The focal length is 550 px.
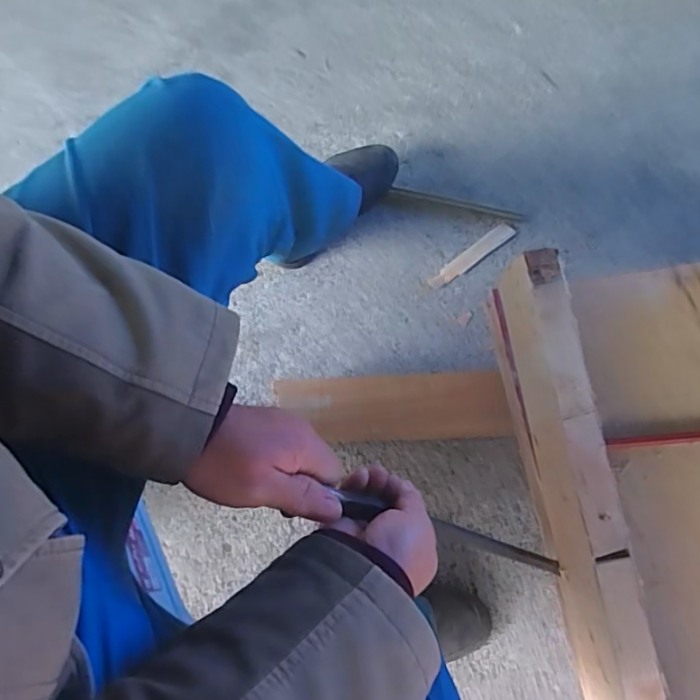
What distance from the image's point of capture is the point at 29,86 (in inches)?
43.81

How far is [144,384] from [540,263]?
1.428 feet

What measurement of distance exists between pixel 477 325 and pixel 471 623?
17.09 inches

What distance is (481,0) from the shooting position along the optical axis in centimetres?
118.1

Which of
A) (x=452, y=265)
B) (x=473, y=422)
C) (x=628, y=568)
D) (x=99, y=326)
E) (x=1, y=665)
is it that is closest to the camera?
(x=1, y=665)

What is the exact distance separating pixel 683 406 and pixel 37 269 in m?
0.70

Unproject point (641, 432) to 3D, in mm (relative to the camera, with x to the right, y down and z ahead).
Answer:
(363, 103, 658)

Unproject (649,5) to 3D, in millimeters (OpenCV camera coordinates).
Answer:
(640, -734, 1162)

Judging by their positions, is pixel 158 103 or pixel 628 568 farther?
pixel 628 568

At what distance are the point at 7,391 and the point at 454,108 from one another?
95.5cm

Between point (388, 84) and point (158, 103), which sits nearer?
point (158, 103)

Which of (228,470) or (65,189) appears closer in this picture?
(228,470)

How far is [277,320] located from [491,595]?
51.2cm

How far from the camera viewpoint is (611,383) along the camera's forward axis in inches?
26.43

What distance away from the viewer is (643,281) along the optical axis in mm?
719

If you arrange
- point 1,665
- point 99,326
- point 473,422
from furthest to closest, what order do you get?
point 473,422, point 99,326, point 1,665

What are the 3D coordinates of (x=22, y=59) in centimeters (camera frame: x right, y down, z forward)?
(-63.6, -56.5, 112.9)

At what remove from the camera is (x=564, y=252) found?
913 millimetres

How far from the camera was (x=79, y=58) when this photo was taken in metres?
1.13

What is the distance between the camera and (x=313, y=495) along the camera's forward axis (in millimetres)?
359

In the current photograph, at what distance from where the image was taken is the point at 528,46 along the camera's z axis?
3.651 feet

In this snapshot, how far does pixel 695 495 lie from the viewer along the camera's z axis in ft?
2.09

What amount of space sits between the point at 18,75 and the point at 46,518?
118.4 centimetres
